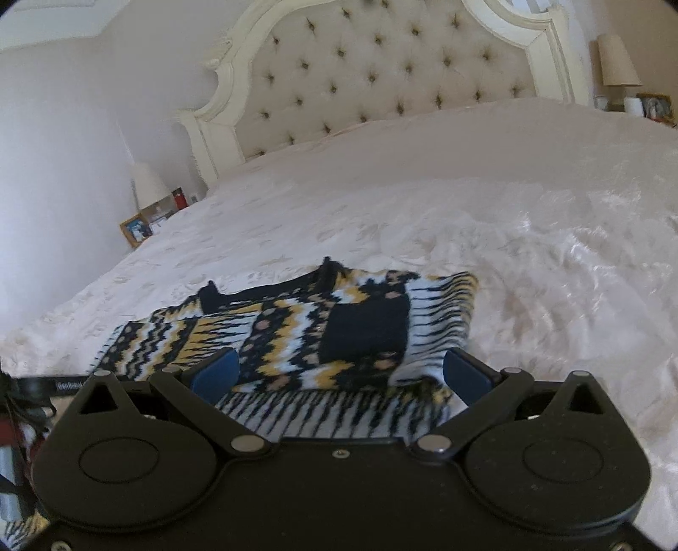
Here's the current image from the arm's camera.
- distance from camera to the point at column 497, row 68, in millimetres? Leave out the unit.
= 890
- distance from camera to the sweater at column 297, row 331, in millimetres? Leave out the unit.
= 261
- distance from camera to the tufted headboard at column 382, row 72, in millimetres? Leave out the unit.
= 1003
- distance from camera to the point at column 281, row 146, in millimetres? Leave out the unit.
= 1235
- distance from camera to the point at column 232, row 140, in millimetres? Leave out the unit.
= 1263
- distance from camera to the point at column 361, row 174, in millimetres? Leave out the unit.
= 674
